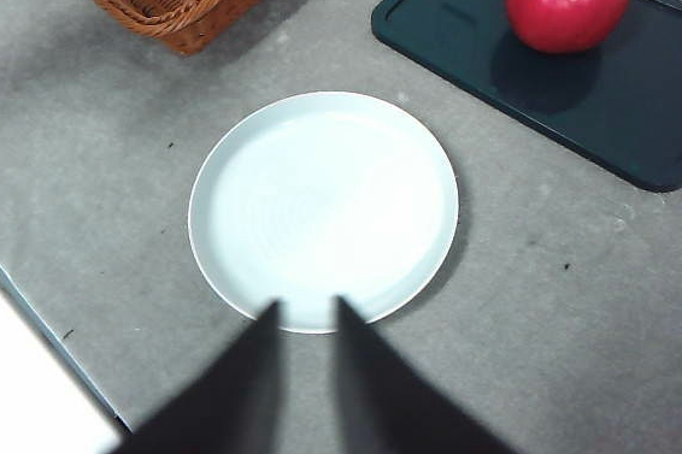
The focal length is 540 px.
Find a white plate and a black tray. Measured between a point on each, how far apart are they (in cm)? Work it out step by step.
White plate: pixel (324, 198), depth ≈ 38.8 cm
Black tray: pixel (607, 101), depth ≈ 39.1 cm
Gap in the image plane ≈ 21.4 cm
Depth gap = 39.1 − 38.8 = 0.3 cm
Distance = √(gap in the image plane² + depth gap²) = √(21.4² + 0.3²) = 21.4 cm
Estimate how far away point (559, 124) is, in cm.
38.7
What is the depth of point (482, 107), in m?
0.410
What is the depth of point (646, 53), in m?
0.406
